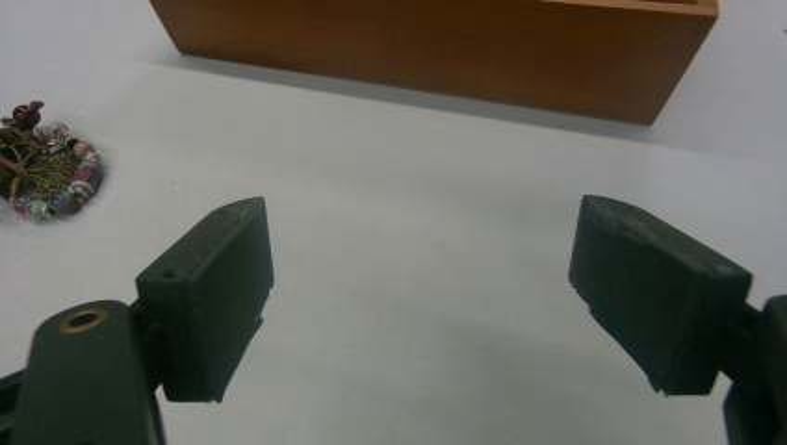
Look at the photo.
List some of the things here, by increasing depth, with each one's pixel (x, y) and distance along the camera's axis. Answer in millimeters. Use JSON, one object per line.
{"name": "brown wooden box", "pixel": [613, 60], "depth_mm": 163}
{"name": "beaded bracelet", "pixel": [45, 173], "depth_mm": 180}

